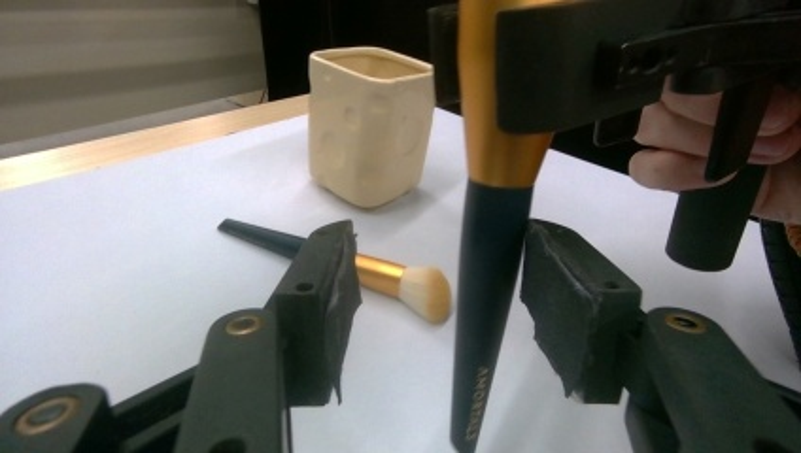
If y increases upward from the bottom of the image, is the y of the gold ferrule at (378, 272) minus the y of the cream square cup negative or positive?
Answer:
Negative
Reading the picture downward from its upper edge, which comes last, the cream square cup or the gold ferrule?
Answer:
The gold ferrule
